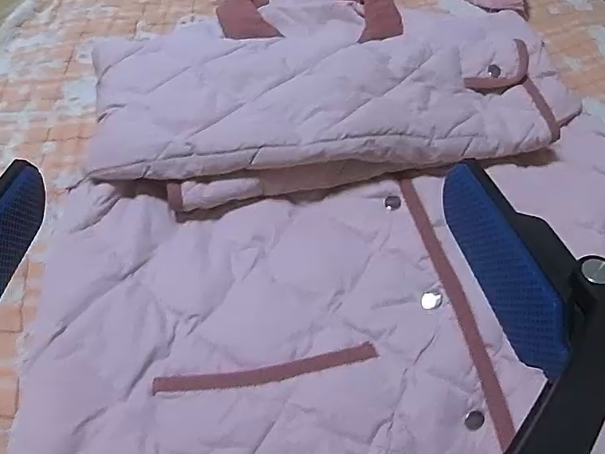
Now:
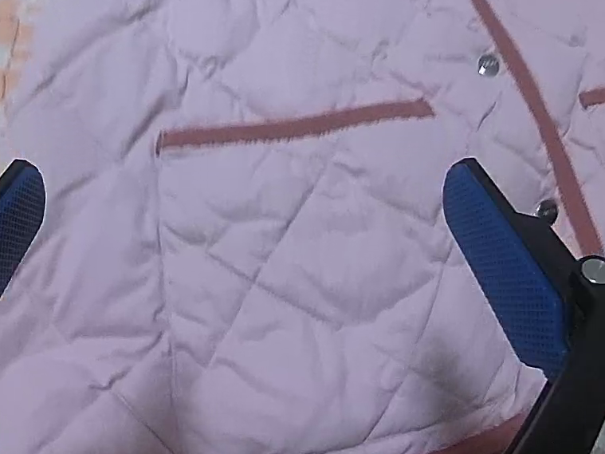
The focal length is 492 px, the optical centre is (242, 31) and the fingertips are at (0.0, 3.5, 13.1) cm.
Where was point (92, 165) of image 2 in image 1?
[102, 402]
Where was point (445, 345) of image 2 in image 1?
out of view
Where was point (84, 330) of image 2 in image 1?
out of view
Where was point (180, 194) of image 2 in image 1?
[172, 426]
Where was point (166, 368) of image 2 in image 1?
out of view
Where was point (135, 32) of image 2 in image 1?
[128, 288]
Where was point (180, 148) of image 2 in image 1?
[170, 392]
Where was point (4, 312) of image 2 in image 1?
out of view
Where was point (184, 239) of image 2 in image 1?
out of view
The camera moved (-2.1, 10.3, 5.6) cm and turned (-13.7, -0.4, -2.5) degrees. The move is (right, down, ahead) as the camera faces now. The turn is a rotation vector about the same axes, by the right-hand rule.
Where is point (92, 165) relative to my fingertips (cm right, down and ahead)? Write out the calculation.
In image 1: (102, 402)
Lens distortion: too large to triangulate
Depth ~ 23.1 cm
Right of the camera ~ -7.5 cm
Down from the camera ~ 6.7 cm
From the fingertips = (right, down, depth) - fingertips = (-7.5, 6.7, 23.1) - (0.0, 3.5, 13.1) = (-7.5, 3.2, 10.0) cm
Would the fingertips close on that exact spot? no
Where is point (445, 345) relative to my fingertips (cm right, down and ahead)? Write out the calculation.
In image 1: out of view, so can't triangulate
Depth ~ 16.5 cm
Right of the camera ~ 8.7 cm
Down from the camera ~ 13.4 cm
From the fingertips = (right, down, depth) - fingertips = (8.7, 13.4, 16.5) - (0.0, 3.5, 13.1) = (8.7, 9.9, 3.4) cm
Would the fingertips close on that exact spot? no
